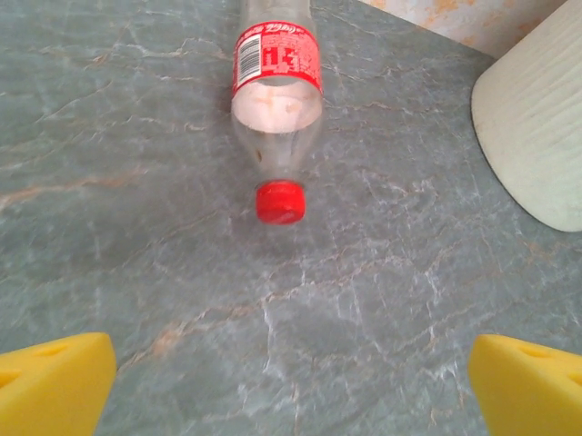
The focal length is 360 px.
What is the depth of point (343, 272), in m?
0.260
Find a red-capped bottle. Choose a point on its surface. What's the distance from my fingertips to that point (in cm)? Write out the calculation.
Where the fingertips would meet: at (291, 351), depth ≈ 9.4 cm
Red-capped bottle: at (277, 90), depth ≈ 22.1 cm
Forward = object depth - fingertip depth = 22.1 - 9.4 = 12.7 cm
Right of the fingertips ≈ -0.7 cm
Down from the fingertips ≈ -11.4 cm
Total distance = √(forward² + right² + down²) = √(12.7² + (-0.7)² + (-11.4)²) = 17.1 cm
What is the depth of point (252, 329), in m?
0.220
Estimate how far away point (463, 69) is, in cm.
42.3
